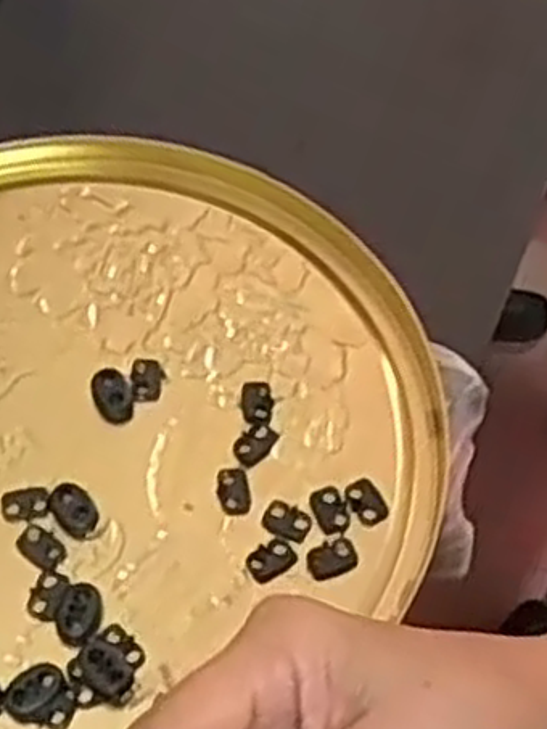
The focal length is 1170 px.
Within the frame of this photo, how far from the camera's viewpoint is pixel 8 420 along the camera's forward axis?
465 millimetres

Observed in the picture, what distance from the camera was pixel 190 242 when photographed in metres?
0.515

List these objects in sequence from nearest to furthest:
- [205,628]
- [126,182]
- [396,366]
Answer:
[205,628]
[396,366]
[126,182]

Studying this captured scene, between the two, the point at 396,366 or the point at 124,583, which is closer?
the point at 124,583

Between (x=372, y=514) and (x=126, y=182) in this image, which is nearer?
(x=372, y=514)

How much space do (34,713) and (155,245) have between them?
0.211 metres

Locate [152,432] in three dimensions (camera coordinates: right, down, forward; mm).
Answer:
(-49, 27, 463)

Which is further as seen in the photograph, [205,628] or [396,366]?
[396,366]

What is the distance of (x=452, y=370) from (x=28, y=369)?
174mm

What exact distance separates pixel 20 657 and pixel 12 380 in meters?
0.118

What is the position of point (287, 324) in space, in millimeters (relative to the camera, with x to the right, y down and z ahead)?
(6, -17, 491)

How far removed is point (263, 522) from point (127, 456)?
0.198ft

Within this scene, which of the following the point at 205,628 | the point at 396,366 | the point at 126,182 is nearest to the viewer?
the point at 205,628

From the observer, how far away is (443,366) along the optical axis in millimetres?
477

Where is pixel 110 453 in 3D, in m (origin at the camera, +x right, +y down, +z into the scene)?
(-0.064, 0.035, 0.457)

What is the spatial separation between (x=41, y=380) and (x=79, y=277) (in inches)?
2.15

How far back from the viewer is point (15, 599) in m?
0.423

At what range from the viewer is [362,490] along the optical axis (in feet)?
1.467

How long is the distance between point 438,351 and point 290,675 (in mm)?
207

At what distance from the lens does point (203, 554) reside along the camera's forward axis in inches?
17.12

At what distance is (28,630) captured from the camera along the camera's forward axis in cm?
41.7

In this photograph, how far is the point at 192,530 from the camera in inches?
17.31

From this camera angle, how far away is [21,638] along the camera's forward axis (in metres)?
0.415
